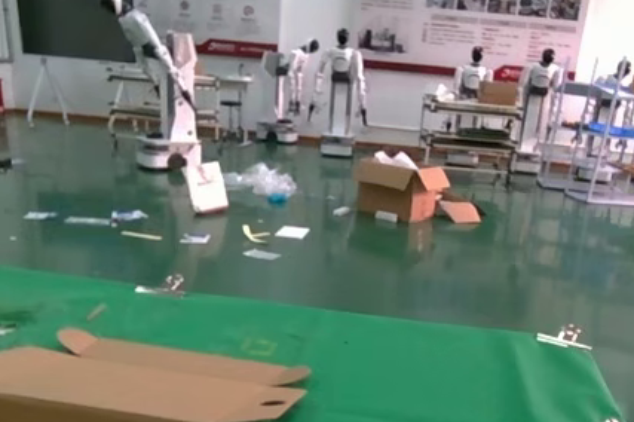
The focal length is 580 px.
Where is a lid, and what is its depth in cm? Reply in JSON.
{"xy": [82, 343], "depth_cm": 69.3}
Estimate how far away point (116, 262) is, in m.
3.230
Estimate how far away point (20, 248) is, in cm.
328.2
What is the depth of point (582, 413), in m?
0.658
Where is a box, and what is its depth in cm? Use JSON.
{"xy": [389, 187], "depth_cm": 438.1}
